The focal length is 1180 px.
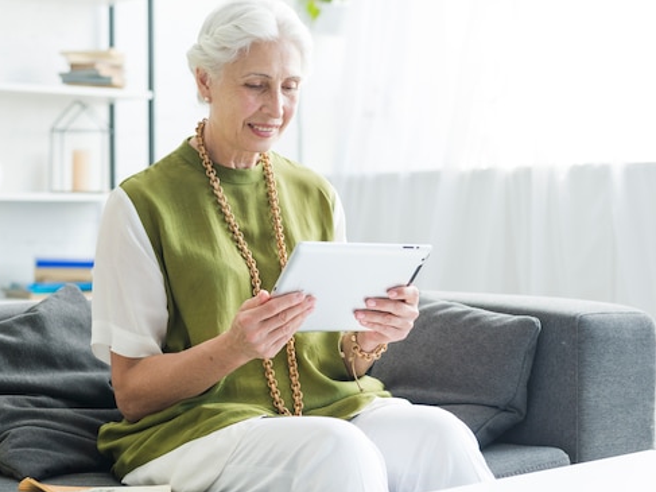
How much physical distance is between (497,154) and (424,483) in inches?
86.3

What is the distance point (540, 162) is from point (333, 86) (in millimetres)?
1419

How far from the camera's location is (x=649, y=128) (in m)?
3.50

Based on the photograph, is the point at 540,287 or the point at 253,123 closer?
the point at 253,123

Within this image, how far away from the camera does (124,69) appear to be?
4.22 metres

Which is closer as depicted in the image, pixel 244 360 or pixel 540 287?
pixel 244 360

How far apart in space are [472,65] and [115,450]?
2.39 metres

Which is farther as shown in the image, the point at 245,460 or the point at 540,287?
the point at 540,287

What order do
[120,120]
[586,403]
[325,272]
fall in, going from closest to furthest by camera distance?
[325,272], [586,403], [120,120]

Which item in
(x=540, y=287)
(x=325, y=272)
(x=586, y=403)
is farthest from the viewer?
(x=540, y=287)

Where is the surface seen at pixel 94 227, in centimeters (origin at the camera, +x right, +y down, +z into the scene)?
(-88, -7, 449)

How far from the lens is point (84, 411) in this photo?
2.23 m

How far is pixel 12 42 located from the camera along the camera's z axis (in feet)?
13.9

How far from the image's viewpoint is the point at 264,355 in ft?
6.02

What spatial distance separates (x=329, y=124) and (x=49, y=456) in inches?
124

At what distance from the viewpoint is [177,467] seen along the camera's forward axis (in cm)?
190

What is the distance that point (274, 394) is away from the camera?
79.7 inches

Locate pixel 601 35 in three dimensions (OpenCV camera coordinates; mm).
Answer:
(844, -649, 3636)

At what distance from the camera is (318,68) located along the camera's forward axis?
16.3 ft

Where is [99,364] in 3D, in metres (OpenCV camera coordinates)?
(-0.46, 0.24, 2.36)

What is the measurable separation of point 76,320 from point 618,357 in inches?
42.7

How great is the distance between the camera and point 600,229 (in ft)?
12.0

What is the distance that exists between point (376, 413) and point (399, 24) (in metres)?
2.60
